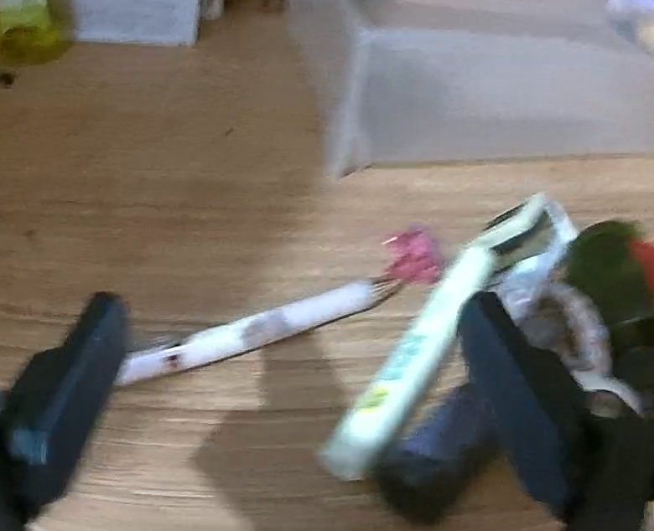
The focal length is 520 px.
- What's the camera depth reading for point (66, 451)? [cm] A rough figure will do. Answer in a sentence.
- From where the picture was taken, point (66, 451) is about 7 cm away.
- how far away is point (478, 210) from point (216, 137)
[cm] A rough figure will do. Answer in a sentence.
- The Euclidean distance from point (216, 137) to point (478, 210) measures 14 cm.
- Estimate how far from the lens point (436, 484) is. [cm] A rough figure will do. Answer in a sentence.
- Point (436, 484) lies at roughly 13 cm from the camera.
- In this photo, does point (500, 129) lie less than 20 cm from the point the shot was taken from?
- No.
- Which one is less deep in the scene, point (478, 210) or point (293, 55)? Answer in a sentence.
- Point (478, 210) and point (293, 55) differ in depth, and the closer of them is point (478, 210).
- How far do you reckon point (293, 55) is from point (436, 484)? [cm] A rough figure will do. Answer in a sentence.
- The distance of point (293, 55) from point (436, 484) is about 27 cm.
